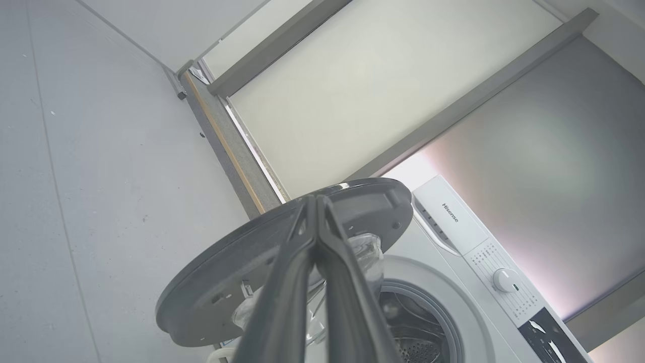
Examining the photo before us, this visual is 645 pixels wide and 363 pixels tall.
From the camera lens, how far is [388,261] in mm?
645
